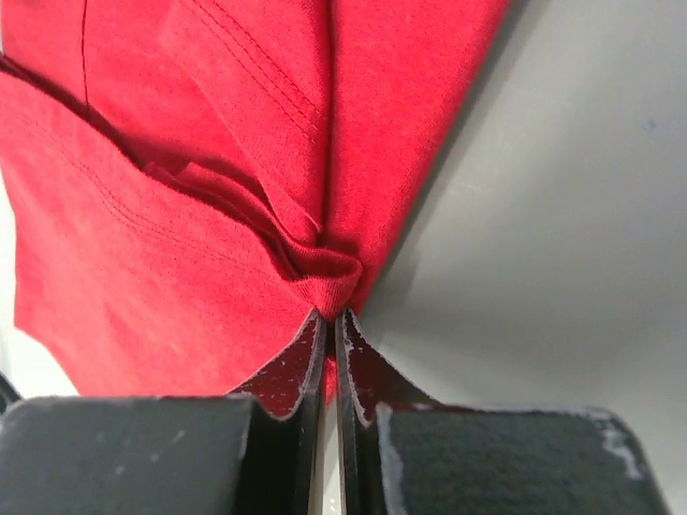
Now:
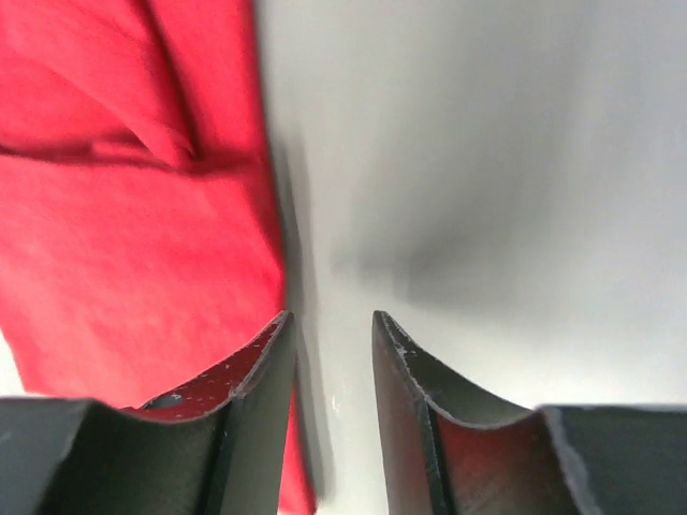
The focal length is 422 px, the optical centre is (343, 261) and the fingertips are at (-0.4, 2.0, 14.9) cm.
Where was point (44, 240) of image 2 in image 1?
[97, 228]
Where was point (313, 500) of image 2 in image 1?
out of view
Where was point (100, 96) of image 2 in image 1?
[241, 139]
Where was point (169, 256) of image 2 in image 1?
[223, 305]
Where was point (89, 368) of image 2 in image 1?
[90, 344]
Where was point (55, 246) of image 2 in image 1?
[106, 240]
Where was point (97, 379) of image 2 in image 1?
[94, 356]
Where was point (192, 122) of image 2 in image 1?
[327, 205]
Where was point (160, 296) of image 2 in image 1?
[195, 332]
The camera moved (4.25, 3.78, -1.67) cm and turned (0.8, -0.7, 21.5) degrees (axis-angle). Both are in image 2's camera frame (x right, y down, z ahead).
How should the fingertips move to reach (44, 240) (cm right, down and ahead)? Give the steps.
Same point in image 1: (97, 228)
Lens distortion: small
With the camera's turn undone = (97, 228) rotated by (-0.8, 0.7, -21.5) degrees = (110, 325)
Parallax in y = 325 - 240 = 85 px
Pixels from centre = 325 - 261 = 64 px
Depth = (focal length × move down - pixels from centre × move ahead) / parallax = (422 × 3.78 - 64 × (-1.67)) / 85 = (1595.16 - (-106.88)) / 85 = 1702.04 / 85 = 20.0 cm
Right of the camera ≈ -14.3 cm
Down from the camera ≈ -1.0 cm
From the fingertips = (right, down, depth) - fingertips = (-14.3, -1.0, 20.0) - (-0.4, 2.0, 14.9) = (-13.9, -3.0, 5.1) cm
Between the fingers? no
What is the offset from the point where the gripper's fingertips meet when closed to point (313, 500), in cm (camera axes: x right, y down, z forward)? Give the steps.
Same point in image 1: out of view, so can't triangulate
Estimated depth ≈ 25.5 cm
Right of the camera ≈ -1.8 cm
Down from the camera ≈ 14.6 cm
From the fingertips = (right, down, depth) - fingertips = (-1.8, 14.6, 25.5) - (-0.4, 2.0, 14.9) = (-1.4, 12.6, 10.6) cm
Between the fingers? no
